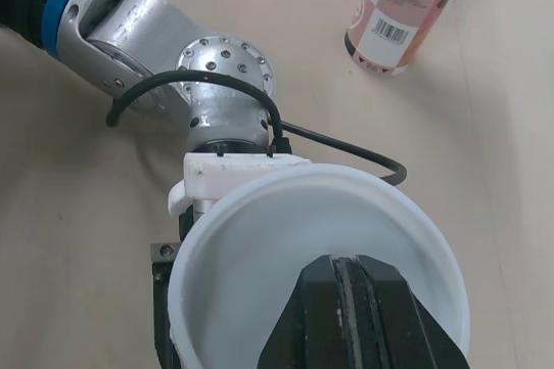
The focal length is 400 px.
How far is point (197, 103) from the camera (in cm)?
21.1
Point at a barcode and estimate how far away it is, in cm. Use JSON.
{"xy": [395, 34], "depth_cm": 32.1}
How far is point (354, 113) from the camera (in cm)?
32.7
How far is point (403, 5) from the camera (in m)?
0.301
